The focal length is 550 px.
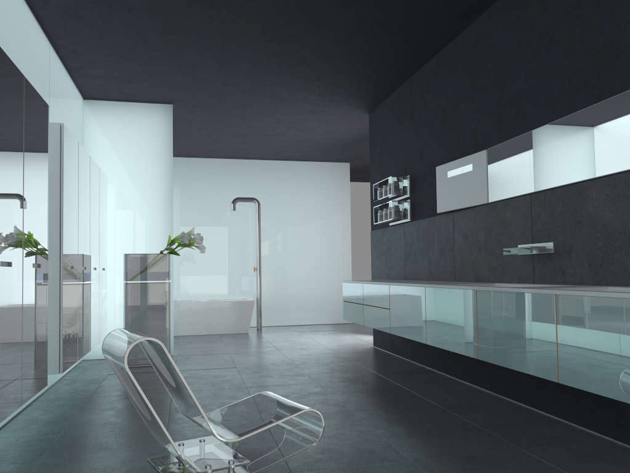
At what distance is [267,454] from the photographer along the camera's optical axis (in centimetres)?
349

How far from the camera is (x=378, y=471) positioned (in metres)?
3.31

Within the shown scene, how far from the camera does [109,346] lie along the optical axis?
3.28 meters

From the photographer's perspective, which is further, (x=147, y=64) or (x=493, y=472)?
(x=147, y=64)

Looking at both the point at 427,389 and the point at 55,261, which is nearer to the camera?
the point at 55,261

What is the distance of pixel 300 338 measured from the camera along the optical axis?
10.0 metres

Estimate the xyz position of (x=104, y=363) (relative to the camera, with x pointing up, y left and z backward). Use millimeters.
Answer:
(-1583, 2904, -7540)

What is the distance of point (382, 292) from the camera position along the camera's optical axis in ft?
20.4

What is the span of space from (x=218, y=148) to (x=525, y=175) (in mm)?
7649

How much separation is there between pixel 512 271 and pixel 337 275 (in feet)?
25.6

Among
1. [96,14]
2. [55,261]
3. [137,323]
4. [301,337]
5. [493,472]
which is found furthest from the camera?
[301,337]

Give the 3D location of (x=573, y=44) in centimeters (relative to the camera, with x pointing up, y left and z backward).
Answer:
(158, -200, -422)

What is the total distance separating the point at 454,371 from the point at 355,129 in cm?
524

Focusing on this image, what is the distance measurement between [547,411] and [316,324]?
820 centimetres

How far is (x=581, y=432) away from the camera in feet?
13.3

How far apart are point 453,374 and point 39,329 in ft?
13.9

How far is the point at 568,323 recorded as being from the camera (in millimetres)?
3194

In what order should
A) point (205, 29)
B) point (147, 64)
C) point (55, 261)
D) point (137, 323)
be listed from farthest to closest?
point (137, 323)
point (147, 64)
point (205, 29)
point (55, 261)

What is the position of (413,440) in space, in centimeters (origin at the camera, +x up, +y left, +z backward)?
(-137, -71, -390)

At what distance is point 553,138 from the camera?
4.40m

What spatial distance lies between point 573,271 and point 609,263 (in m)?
0.38

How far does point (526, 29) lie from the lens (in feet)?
15.7

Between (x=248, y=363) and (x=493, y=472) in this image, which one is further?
(x=248, y=363)
